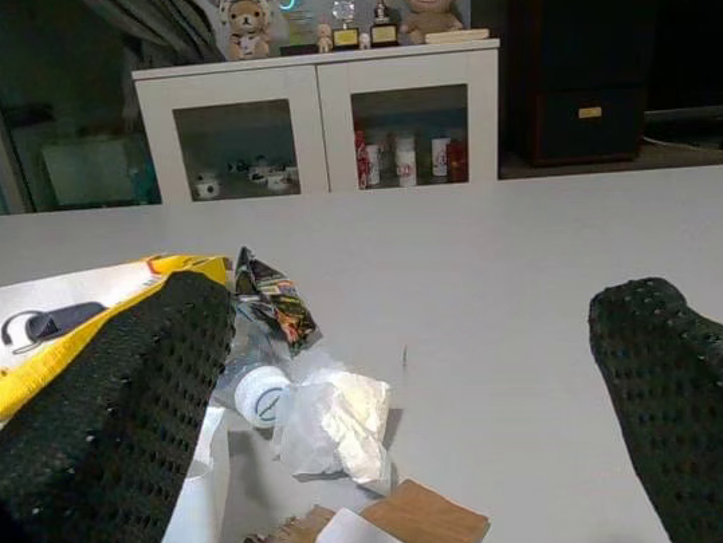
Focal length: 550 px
What distance is there between the crumpled tissue located at (337, 424) and the surface at (329, 405)?

approx. 0.011 m

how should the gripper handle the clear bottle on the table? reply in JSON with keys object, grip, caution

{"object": "clear bottle", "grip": "gentle, around the body", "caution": "thin wall may crush, and nearby litter may come along with it"}

What depth would a depth sensor at the camera report for the surface at (192, 410)?

approx. 0.088 m

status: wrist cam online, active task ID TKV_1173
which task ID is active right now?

The active task ID is TKV_1173.

Which is at less depth: the crumpled tissue located at (337, 424) or the surface at (627, 393)?

the surface at (627, 393)

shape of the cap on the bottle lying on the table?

round, like a short cylinder

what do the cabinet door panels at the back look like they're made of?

The panels look like glass set in white frames.

